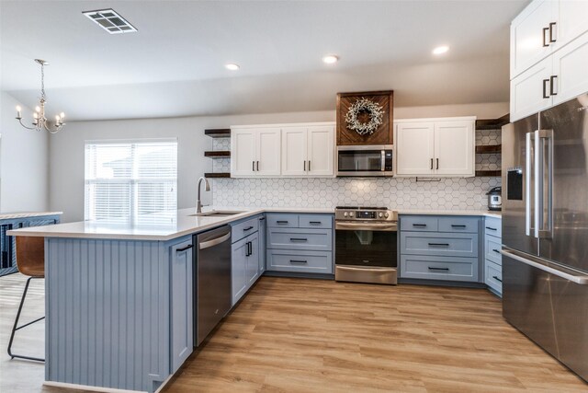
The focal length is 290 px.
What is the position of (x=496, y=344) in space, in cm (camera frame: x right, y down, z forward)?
(154, 112, 219)

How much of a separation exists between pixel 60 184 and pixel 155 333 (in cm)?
503

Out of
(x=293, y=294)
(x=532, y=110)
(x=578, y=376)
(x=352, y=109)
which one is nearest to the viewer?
(x=578, y=376)

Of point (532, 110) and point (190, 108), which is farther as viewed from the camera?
point (190, 108)

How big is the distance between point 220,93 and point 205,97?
0.28 meters

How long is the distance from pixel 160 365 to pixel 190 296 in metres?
0.40

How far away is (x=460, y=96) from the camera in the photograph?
12.8 feet

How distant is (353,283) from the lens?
3660mm

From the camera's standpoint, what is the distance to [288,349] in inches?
82.7

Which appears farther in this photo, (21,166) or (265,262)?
(21,166)

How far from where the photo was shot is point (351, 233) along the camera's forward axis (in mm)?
3660

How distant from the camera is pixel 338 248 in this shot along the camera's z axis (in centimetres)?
371

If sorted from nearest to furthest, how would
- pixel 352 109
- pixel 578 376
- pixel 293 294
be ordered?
1. pixel 578 376
2. pixel 293 294
3. pixel 352 109

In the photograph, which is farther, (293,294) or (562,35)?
(293,294)

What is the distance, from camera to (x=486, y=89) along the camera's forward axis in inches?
148

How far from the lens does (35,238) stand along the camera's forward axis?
6.75 feet

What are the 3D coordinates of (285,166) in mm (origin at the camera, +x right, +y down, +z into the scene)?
(-127, -440, 4176)

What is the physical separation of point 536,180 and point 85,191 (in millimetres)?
6229

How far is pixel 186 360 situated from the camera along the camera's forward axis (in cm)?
197

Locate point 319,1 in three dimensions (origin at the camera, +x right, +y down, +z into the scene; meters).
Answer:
(0.21, -1.60, 2.37)

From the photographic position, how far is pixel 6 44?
314 centimetres

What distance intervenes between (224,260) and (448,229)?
2.72 meters

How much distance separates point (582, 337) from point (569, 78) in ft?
5.40
